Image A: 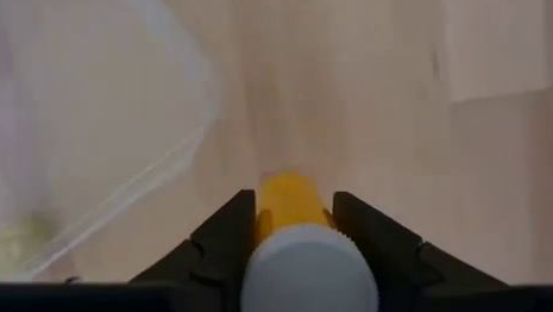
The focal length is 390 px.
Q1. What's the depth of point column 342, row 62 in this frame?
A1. ~175 millimeters

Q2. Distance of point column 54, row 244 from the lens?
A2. ~201 millimeters

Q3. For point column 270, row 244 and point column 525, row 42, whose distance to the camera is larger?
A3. point column 525, row 42

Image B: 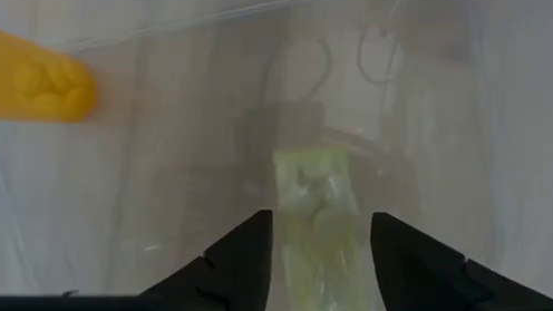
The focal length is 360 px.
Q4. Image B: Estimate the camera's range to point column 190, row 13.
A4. ~119 millimeters

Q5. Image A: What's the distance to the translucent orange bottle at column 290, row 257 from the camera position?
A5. ~71 millimeters

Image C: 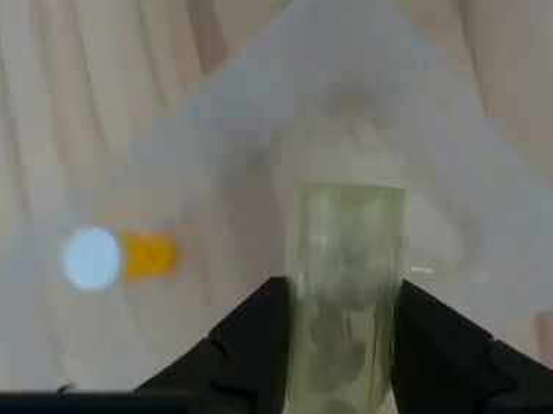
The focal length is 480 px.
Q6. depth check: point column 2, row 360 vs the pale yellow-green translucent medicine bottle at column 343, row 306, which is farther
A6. point column 2, row 360

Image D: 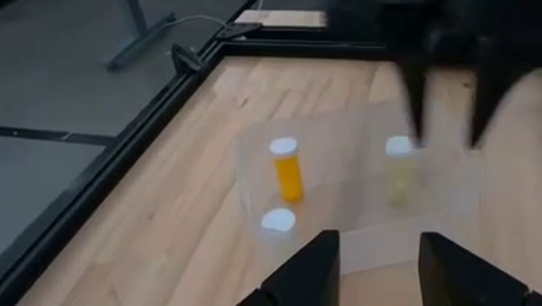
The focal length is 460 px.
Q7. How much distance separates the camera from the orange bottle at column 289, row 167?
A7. ~430 millimeters

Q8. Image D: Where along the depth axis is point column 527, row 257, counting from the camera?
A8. ~357 millimeters

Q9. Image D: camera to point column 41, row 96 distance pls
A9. ~2659 millimeters

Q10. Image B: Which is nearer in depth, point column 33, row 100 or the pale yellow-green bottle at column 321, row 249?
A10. point column 33, row 100

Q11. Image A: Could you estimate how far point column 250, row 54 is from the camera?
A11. ~176 millimeters

